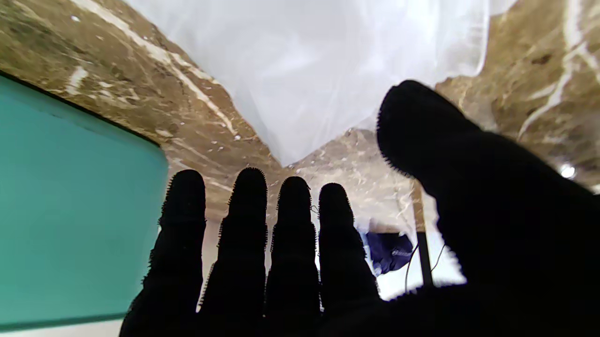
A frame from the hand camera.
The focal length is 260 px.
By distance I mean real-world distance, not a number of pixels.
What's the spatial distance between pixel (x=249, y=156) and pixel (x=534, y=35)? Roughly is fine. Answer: approx 23 centimetres
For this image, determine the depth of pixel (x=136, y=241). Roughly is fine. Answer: Looks like 21 centimetres.
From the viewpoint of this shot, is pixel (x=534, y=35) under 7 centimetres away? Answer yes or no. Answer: No
